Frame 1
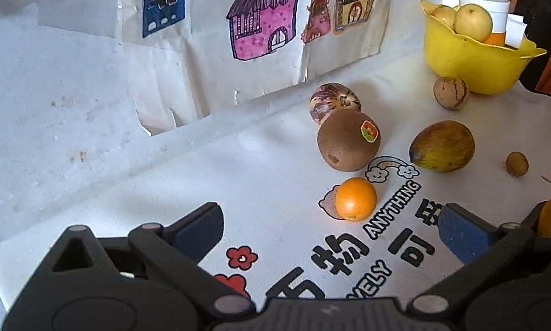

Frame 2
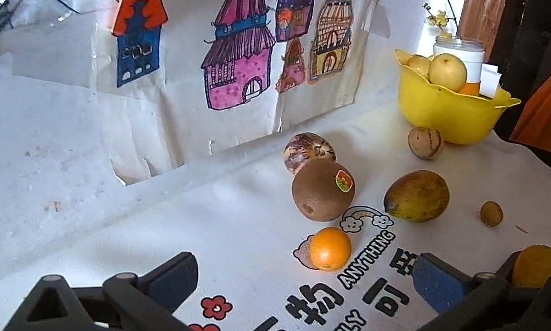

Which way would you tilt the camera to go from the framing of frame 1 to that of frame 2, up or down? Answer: up
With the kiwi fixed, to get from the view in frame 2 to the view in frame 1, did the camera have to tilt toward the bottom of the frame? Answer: yes
